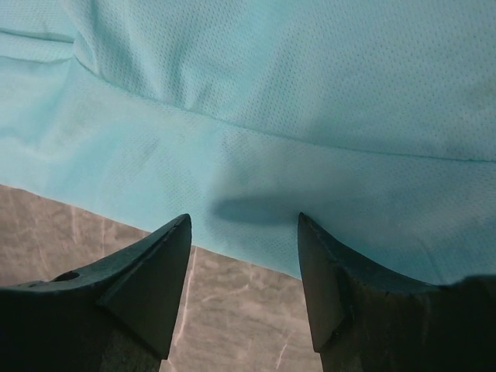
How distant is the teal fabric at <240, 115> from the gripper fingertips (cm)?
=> From the fingertips, the distance to the teal fabric at <240, 115> comes to 5.1 cm.
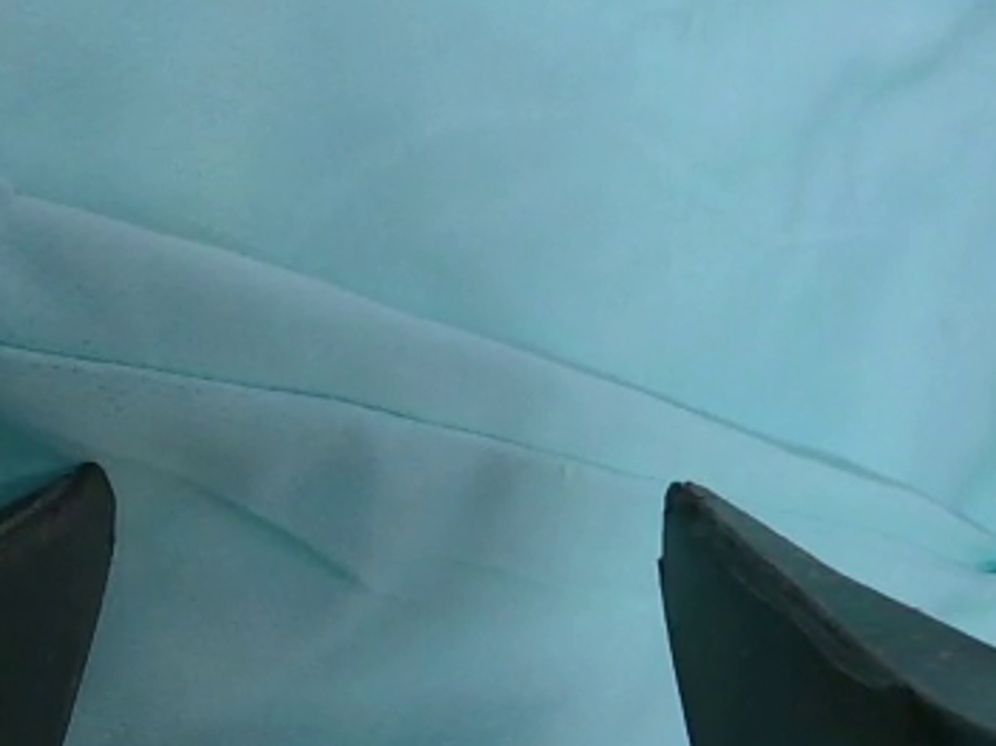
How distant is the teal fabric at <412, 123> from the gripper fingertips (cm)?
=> From the fingertips, the distance to the teal fabric at <412, 123> comes to 6.2 cm.
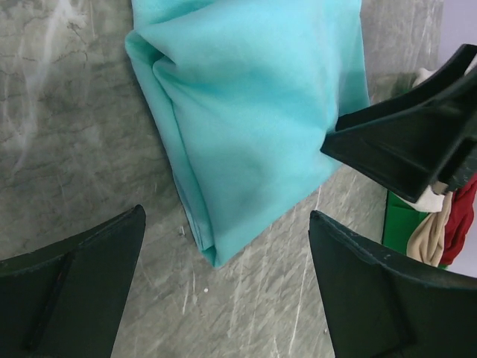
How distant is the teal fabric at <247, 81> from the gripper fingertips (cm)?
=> From the fingertips, the distance to the teal fabric at <247, 81> comes to 7.6 cm.
